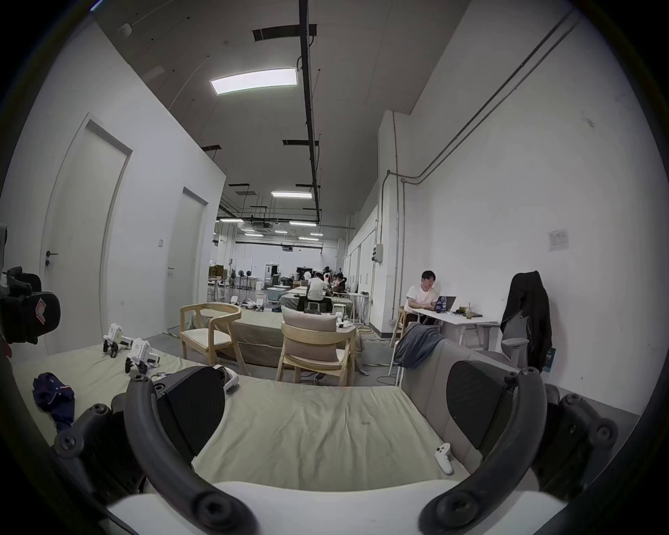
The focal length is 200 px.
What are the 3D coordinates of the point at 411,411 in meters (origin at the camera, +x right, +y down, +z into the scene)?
(0.351, 0.655, 0.709)

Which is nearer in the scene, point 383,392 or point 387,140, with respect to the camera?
point 383,392

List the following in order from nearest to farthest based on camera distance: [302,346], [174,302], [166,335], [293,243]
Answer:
[302,346] < [166,335] < [174,302] < [293,243]

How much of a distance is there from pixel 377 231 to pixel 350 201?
4938mm

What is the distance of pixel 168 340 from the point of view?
6.446ft

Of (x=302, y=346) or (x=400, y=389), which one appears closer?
(x=400, y=389)

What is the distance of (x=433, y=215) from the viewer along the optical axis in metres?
3.126

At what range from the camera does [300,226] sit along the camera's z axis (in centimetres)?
787.7

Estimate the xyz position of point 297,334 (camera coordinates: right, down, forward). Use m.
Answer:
(-0.246, 0.444, 1.266)

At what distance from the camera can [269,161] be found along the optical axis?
6473 millimetres

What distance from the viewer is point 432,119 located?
282.7cm

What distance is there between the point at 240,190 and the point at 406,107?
26.062ft

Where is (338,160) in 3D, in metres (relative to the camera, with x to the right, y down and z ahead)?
(0.142, -3.802, 6.329)

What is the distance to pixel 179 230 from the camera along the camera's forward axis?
2515mm

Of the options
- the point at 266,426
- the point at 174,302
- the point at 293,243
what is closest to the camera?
the point at 266,426

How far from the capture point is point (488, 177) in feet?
5.609

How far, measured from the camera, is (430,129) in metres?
3.005

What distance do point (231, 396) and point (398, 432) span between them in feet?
2.423

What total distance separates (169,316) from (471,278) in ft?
14.252

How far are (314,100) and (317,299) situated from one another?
5022 mm

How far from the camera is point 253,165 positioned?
6688mm

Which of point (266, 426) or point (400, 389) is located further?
point (400, 389)

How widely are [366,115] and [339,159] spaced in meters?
2.233
